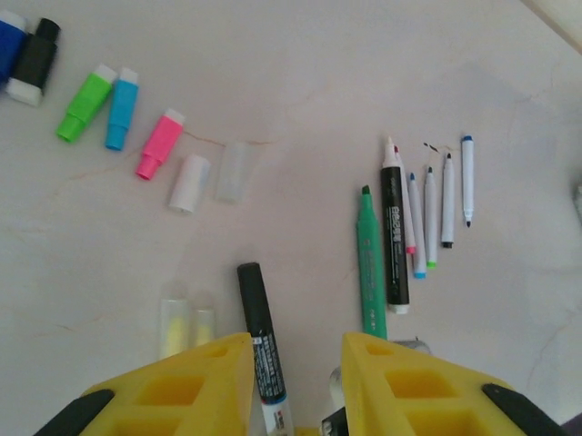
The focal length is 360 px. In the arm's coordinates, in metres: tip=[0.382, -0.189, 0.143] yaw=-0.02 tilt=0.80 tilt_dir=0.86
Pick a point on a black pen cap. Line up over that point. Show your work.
Black pen cap: at (255, 304)
Going straight down, the gripper lands at: (177, 308)
Gap right in the picture: about 0.041 m
Gap up in the picture: about 0.001 m
Picture right, in the arm's axes = (cos(yaw), sin(yaw)) = (cos(-0.02), sin(-0.02)) = (1.000, -0.020)
Picture up, in the arm's axes = (-sin(yaw), cos(yaw)) = (0.020, 1.000)
Move = gap right * picture right + gap up * picture up = 0.041 * (1.000, -0.020) + 0.001 * (0.020, 1.000) = (0.041, 0.000) m
New position = tip + move = (0.382, -0.189) + (0.041, 0.000) = (0.423, -0.189) m
Distance to move = sqrt(0.041^2 + 0.000^2) = 0.041 m
Lined up before moving (within 0.02 m)? 0.041 >= 0.02, so no
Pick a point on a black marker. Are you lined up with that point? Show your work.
Black marker: at (393, 213)
Going straight down, the gripper lands at: (177, 308)
Gap right in the picture: about 0.159 m
Gap up in the picture: about 0.062 m
Picture right, in the arm's axes = (cos(yaw), sin(yaw)) = (cos(-0.02), sin(-0.02)) = (1.000, -0.020)
Picture up, in the arm's axes = (-sin(yaw), cos(yaw)) = (0.020, 1.000)
Move = gap right * picture right + gap up * picture up = 0.159 * (1.000, -0.020) + 0.062 * (0.020, 1.000) = (0.160, 0.059) m
New position = tip + move = (0.382, -0.189) + (0.160, 0.059) = (0.542, -0.130) m
Distance to move = sqrt(0.160^2 + 0.059^2) = 0.171 m
Lined up (within 0.02 m)? 0.171 >= 0.02, so no
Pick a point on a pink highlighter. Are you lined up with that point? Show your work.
Pink highlighter: at (168, 129)
Going straight down, the gripper lands at: (177, 308)
Gap right in the picture: about -0.010 m
Gap up in the picture: about 0.097 m
Picture right, in the arm's axes = (cos(yaw), sin(yaw)) = (cos(-0.02), sin(-0.02)) = (1.000, -0.020)
Picture up, in the arm's axes = (-sin(yaw), cos(yaw)) = (0.020, 1.000)
Move = gap right * picture right + gap up * picture up = -0.010 * (1.000, -0.020) + 0.097 * (0.020, 1.000) = (-0.008, 0.097) m
New position = tip + move = (0.382, -0.189) + (-0.008, 0.097) = (0.374, -0.092) m
Distance to move = sqrt((-0.008)^2 + 0.097^2) = 0.097 m
Lined up (within 0.02 m)? 0.097 >= 0.02, so no
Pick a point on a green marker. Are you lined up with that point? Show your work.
Green marker: at (89, 99)
Going straight down, the gripper lands at: (177, 308)
Gap right in the picture: about -0.049 m
Gap up in the picture: about 0.104 m
Picture right, in the arm's axes = (cos(yaw), sin(yaw)) = (cos(-0.02), sin(-0.02)) = (1.000, -0.020)
Picture up, in the arm's axes = (-sin(yaw), cos(yaw)) = (0.020, 1.000)
Move = gap right * picture right + gap up * picture up = -0.049 * (1.000, -0.020) + 0.104 * (0.020, 1.000) = (-0.047, 0.105) m
New position = tip + move = (0.382, -0.189) + (-0.047, 0.105) = (0.335, -0.084) m
Distance to move = sqrt((-0.047)^2 + 0.105^2) = 0.115 m
Lined up (within 0.02 m)? 0.115 >= 0.02, so no
